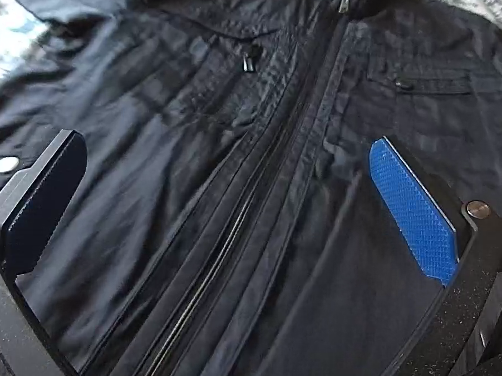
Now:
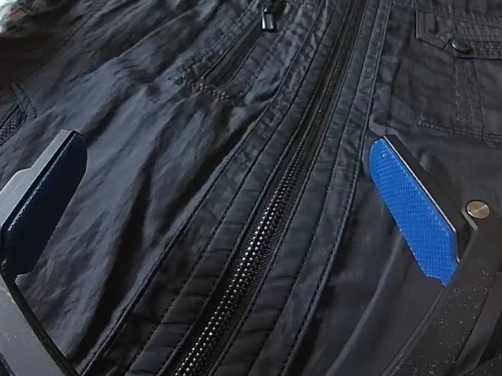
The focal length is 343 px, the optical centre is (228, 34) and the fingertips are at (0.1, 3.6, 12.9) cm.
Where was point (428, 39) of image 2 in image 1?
[376, 79]
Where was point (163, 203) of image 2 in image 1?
[179, 193]
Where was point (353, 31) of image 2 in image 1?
[316, 72]
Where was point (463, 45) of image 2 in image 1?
[406, 83]
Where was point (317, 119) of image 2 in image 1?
[284, 139]
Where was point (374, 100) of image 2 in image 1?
[328, 126]
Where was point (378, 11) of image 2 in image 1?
[337, 56]
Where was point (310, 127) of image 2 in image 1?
[279, 144]
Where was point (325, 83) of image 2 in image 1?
[291, 113]
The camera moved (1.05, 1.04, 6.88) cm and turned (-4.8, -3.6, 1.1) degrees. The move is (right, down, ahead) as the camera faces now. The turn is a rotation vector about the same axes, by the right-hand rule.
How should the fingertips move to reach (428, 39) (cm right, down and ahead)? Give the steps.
Same point in image 1: (376, 79)
Lens distortion: too large to triangulate
Depth by eye ≈ 22.5 cm
Right of the camera ≈ 14.9 cm
Down from the camera ≈ 0.4 cm
From the fingertips = (right, down, depth) - fingertips = (14.9, 0.4, 22.5) - (0.1, 3.6, 12.9) = (14.8, -3.2, 9.6) cm
Would closing now pinch that exact spot? no
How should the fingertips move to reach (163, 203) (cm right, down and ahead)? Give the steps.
Same point in image 1: (179, 193)
Lens distortion: too large to triangulate
Depth by eye ≈ 12.0 cm
Right of the camera ≈ -2.5 cm
Down from the camera ≈ 6.6 cm
From the fingertips = (right, down, depth) - fingertips = (-2.5, 6.6, 12.0) - (0.1, 3.6, 12.9) = (-2.6, 3.0, -0.9) cm
Would closing now pinch that exact spot? no
